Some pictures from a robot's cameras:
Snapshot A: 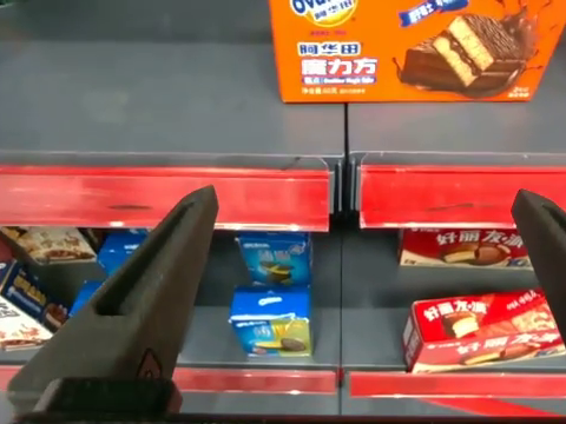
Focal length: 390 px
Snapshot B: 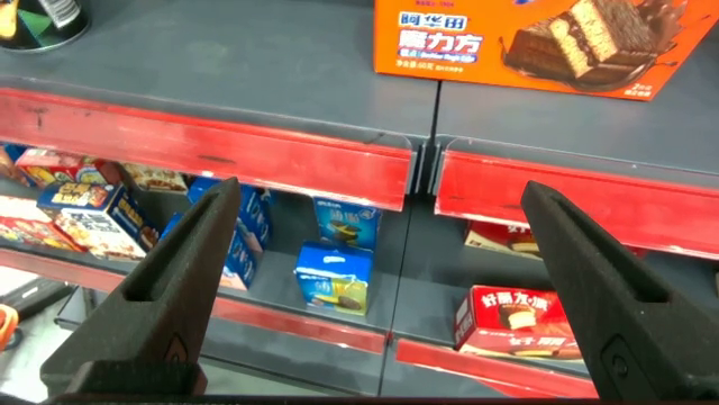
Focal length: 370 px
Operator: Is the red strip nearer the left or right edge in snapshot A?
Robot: right
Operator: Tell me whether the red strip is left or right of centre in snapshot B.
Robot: right
